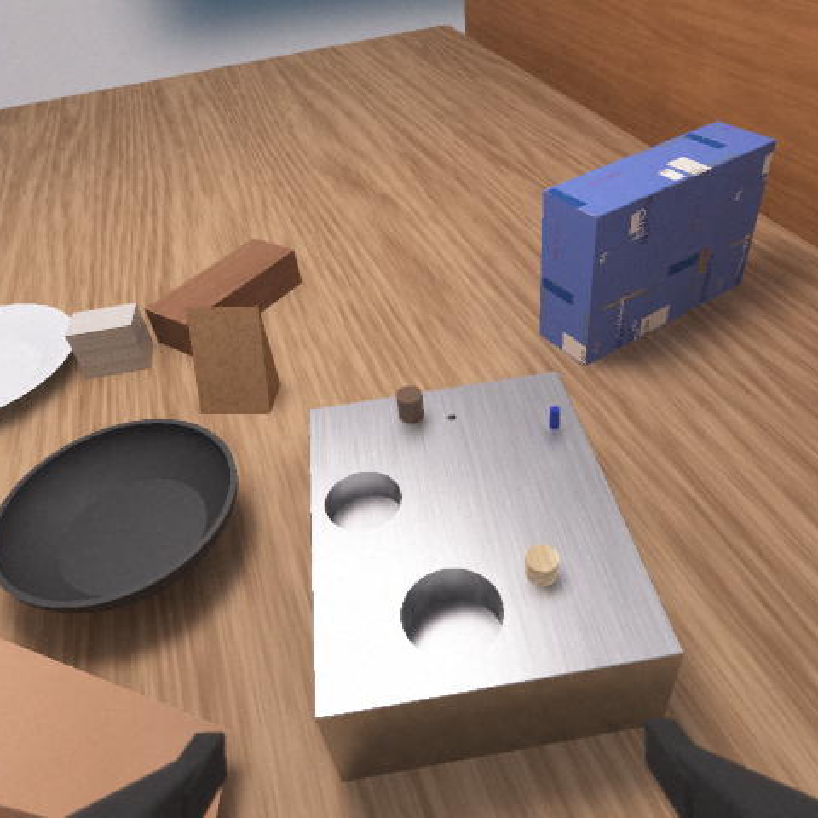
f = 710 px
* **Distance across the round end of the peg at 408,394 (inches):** 0.7 inches
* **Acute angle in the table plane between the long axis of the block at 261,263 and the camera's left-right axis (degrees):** 55 deg
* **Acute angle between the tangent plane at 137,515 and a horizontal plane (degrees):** 0 deg
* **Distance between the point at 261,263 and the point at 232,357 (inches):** 6.2 inches
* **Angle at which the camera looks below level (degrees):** 42 deg
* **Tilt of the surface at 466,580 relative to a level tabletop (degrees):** 90 deg
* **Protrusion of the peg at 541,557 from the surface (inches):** 0.5 inches
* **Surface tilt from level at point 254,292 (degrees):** 90 deg
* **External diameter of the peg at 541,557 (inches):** 0.7 inches
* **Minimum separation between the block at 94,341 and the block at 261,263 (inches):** 0.2 inches
